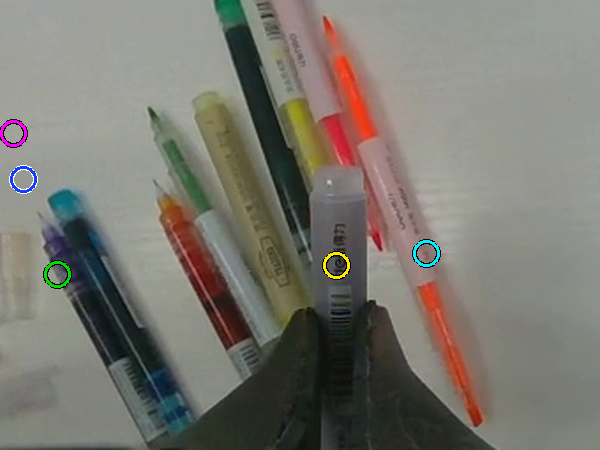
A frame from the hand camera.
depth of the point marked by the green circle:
10.2 inches
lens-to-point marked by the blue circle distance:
10.7 inches
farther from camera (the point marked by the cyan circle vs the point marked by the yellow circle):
the point marked by the cyan circle
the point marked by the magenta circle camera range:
10.8 inches
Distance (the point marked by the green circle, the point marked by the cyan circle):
5.3 inches
